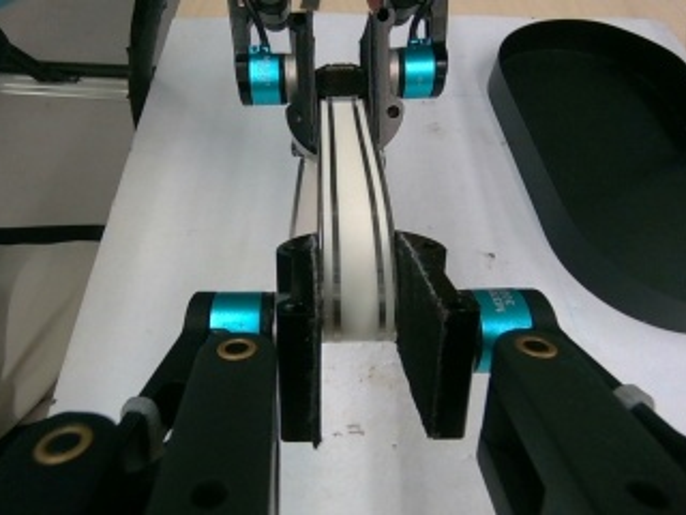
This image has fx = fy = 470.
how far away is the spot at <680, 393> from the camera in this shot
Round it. 27 cm.
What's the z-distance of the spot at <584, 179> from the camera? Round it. 36 cm.
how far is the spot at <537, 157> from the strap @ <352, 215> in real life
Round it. 28 cm.
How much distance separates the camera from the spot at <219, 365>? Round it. 6 cm.
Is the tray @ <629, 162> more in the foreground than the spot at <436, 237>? No.
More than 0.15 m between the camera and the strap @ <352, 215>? No.
